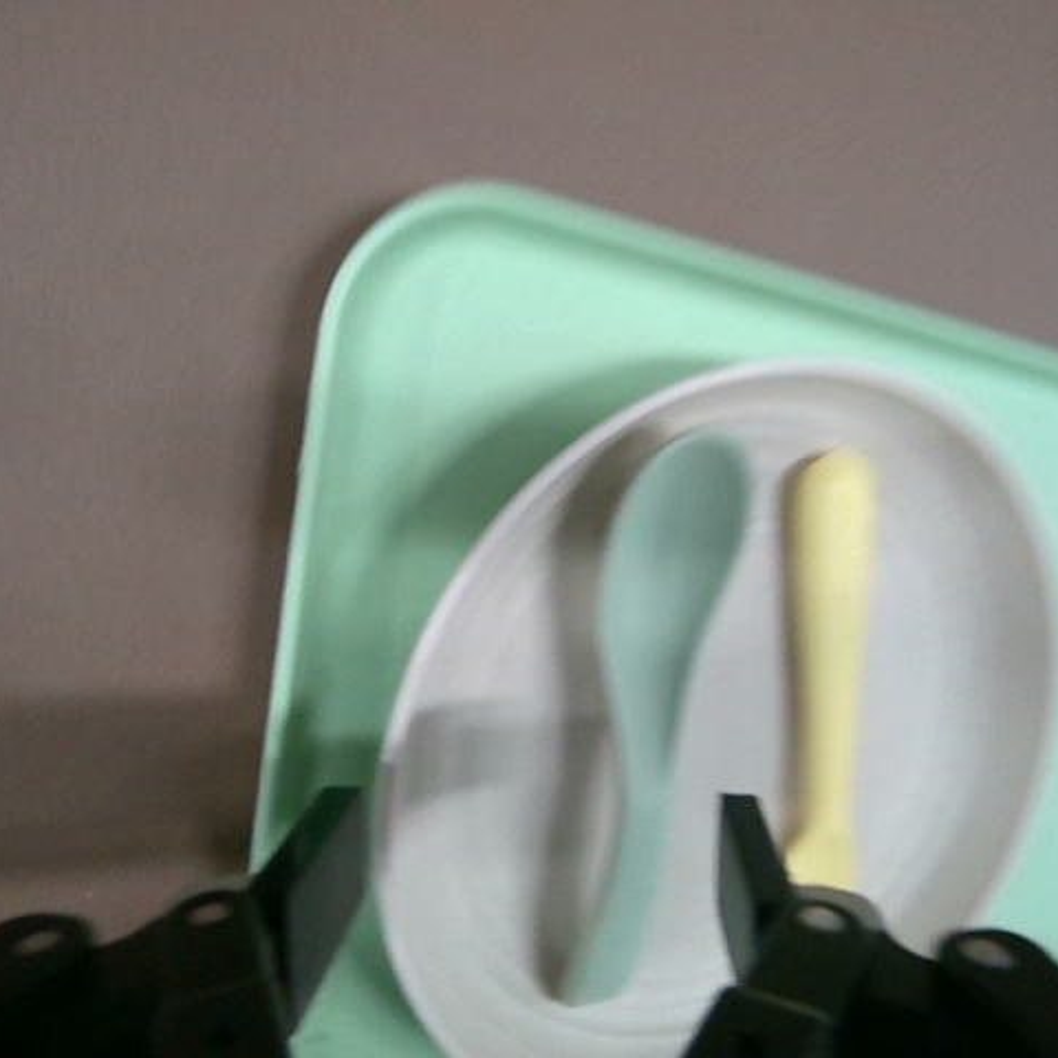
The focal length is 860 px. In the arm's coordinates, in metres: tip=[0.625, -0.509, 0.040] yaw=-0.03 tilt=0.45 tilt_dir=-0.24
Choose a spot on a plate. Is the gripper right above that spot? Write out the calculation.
Plate: pixel (494, 814)
Where the gripper would land: (492, 799)
Offset right in the picture ~ 0.000 m
Offset up in the picture ~ -0.004 m
Picture right, in the arm's axes = (cos(yaw), sin(yaw)) = (cos(-0.03), sin(-0.03)) = (1.000, -0.030)
Picture up, in the arm's axes = (-sin(yaw), cos(yaw)) = (0.030, 1.000)
Move = offset right * picture right + offset up * picture up = 0.000 * (1.000, -0.030) + (-0.004) * (0.030, 1.000) = (0.000, -0.004) m
New position = tip + move = (0.625, -0.509) + (0.000, -0.004) = (0.625, -0.513) m
Length of the move = sqrt(0.000**2 + (-0.004)**2) = 0.004 m
Lined up (within 0.02 m)? 0.004 < 0.02, so yes
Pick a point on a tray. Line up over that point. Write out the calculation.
Tray: pixel (501, 318)
Where the gripper would land: (492, 799)
Offset right in the picture ~ 0.008 m
Offset up in the picture ~ 0.103 m
Picture right, in the arm's axes = (cos(yaw), sin(yaw)) = (cos(-0.03), sin(-0.03)) = (1.000, -0.030)
Picture up, in the arm's axes = (-sin(yaw), cos(yaw)) = (0.030, 1.000)
Move = offset right * picture right + offset up * picture up = 0.008 * (1.000, -0.030) + 0.103 * (0.030, 1.000) = (0.011, 0.103) m
New position = tip + move = (0.625, -0.509) + (0.011, 0.103) = (0.636, -0.406) m
Length of the move = sqrt(0.011**2 + 0.103**2) = 0.104 m
Lined up already (within 0.02 m)? 0.104 >= 0.02, so no
